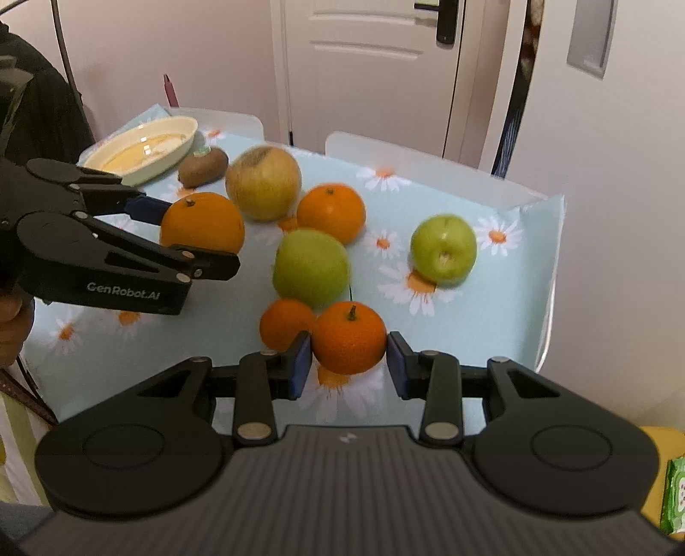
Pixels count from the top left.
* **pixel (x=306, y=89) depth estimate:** 1284 mm
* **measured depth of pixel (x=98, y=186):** 154 mm
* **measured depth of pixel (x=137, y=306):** 116 mm
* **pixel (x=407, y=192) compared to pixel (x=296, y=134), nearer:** pixel (x=407, y=192)
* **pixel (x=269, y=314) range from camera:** 189 mm
